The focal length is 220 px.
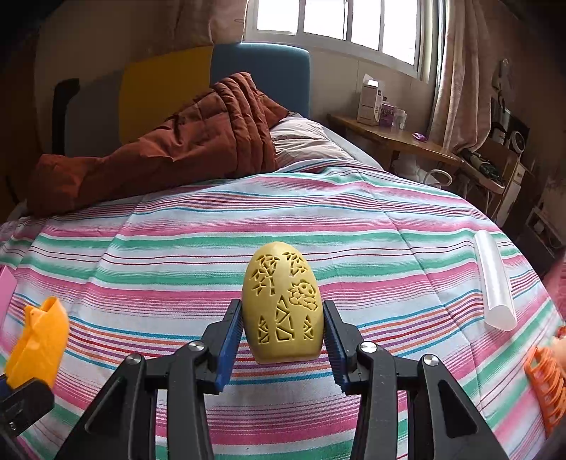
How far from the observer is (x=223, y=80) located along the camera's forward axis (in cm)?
39.5

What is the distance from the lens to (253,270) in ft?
0.380

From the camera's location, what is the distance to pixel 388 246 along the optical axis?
211mm

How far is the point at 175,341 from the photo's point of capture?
0.410 feet

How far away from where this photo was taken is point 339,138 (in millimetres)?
595

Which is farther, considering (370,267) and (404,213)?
(404,213)

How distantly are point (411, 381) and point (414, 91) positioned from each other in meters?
1.553

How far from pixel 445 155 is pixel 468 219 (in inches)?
23.78

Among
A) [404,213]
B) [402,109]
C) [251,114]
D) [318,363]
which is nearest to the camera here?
[318,363]

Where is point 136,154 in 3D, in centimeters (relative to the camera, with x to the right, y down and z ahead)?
(-20.4, -13.0, 23.5)

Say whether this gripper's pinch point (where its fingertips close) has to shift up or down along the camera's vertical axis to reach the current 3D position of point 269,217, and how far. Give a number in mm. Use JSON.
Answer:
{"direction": "up", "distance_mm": 68}

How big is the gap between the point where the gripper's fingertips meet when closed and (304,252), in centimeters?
7.7

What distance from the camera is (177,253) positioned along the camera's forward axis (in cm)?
18.4

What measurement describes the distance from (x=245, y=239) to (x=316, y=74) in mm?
1086

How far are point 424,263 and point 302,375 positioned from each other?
6.72 inches

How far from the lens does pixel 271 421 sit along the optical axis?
0.305 feet

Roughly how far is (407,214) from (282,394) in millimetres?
270

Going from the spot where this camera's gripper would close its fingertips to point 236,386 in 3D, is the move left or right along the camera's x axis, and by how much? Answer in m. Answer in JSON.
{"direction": "left", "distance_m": 0.028}

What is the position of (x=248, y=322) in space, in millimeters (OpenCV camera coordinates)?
(-17, 37, 103)

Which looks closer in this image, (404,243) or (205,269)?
(205,269)

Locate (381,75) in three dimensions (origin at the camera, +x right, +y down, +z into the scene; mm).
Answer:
(575, -985, 855)

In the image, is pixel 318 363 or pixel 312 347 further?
pixel 318 363

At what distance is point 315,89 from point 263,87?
1.341ft

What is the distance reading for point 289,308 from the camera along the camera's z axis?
0.330 ft

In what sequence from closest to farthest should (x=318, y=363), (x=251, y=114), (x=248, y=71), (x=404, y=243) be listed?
(x=318, y=363) → (x=404, y=243) → (x=251, y=114) → (x=248, y=71)

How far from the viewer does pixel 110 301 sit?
137mm

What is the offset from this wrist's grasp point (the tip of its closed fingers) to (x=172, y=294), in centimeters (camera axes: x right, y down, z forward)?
(-8.6, 0.1, 2.3)
